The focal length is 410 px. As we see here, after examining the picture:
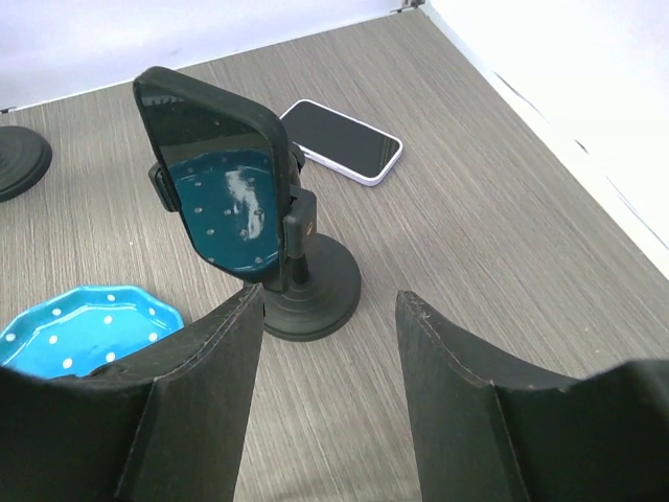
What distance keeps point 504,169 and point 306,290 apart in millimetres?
273

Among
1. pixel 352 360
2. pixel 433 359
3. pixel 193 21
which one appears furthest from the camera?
pixel 193 21

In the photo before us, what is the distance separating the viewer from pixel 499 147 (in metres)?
0.488

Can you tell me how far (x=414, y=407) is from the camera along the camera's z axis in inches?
4.50

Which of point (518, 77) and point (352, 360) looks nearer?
point (352, 360)

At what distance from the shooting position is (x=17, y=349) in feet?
1.171

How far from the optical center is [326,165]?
47.1 cm

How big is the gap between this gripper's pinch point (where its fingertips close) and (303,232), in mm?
76

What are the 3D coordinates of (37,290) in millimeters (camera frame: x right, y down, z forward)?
(-295, 39, 400)

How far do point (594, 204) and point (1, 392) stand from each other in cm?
51.7

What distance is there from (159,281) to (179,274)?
0.79 inches

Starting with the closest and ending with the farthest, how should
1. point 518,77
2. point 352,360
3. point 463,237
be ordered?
point 352,360 → point 463,237 → point 518,77

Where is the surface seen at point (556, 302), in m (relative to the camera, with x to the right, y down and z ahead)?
(0.209, 0.050, 0.386)

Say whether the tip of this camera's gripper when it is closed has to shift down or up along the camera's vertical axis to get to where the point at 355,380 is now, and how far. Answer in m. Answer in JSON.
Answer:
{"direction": "down", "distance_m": 0.094}

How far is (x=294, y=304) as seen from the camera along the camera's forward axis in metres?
0.371

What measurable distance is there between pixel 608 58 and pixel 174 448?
0.545 meters

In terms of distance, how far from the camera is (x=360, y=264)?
41.1 centimetres

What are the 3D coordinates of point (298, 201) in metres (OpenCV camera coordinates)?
(-0.020, -0.026, 0.214)

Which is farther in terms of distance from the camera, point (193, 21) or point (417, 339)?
point (193, 21)

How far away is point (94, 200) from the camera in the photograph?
0.456m

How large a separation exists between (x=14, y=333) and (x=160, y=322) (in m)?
0.125

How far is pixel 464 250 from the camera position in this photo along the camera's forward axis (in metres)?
0.417

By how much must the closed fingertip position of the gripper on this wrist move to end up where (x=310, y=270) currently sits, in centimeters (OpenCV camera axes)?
(-2.1, 0.1, 23.7)

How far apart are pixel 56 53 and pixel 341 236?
494 millimetres

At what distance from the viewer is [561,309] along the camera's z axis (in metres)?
0.383

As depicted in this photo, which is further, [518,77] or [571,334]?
[518,77]

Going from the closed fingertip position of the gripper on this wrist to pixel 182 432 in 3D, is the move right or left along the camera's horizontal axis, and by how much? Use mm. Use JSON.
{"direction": "left", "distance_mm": 25}
